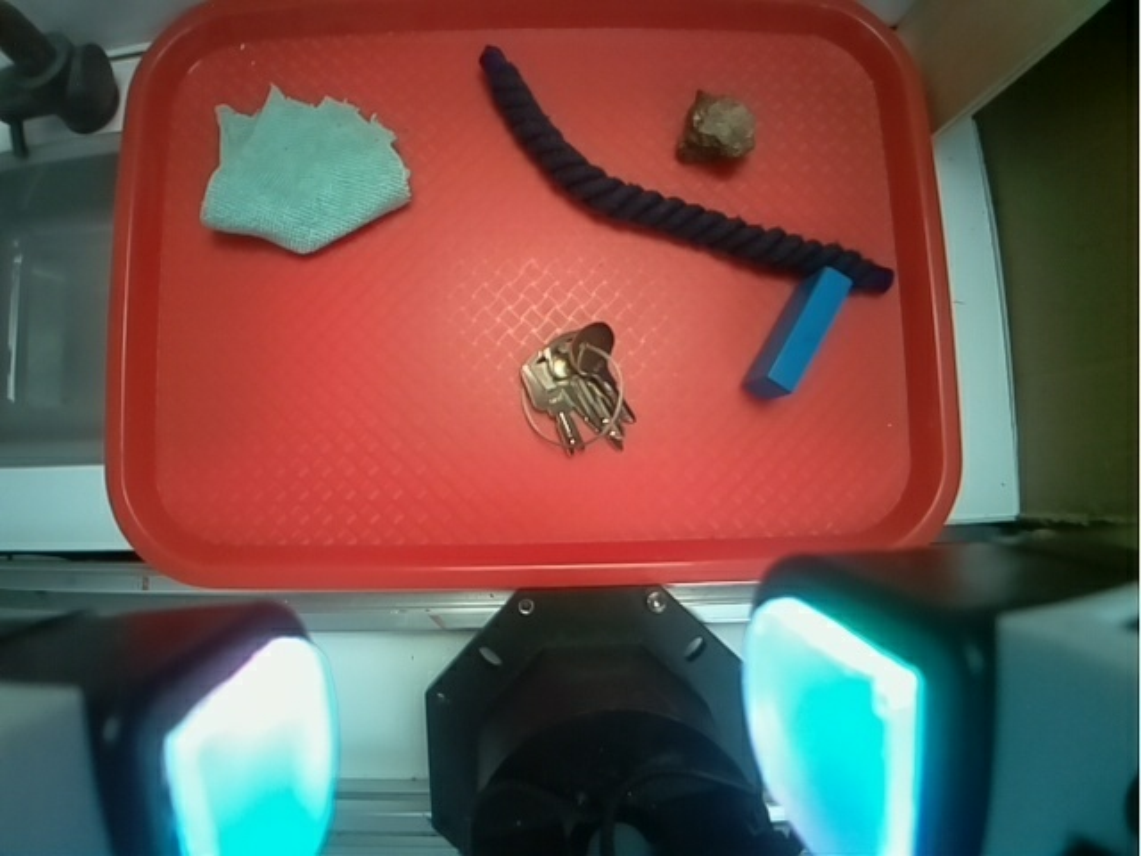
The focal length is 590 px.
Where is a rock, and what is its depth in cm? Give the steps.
Position in the image: (717, 127)
Edges: (686, 125), (754, 139)
Apparent size = √((754 − 686)² + (139 − 125)²) = 69 px
True size ≈ 3.3 cm
Depth = focal length × true size ÷ apparent size = 590 × 3.3 ÷ 69 = 28.2 cm
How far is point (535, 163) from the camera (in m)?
0.296
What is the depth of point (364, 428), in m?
0.294
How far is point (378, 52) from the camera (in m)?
0.299
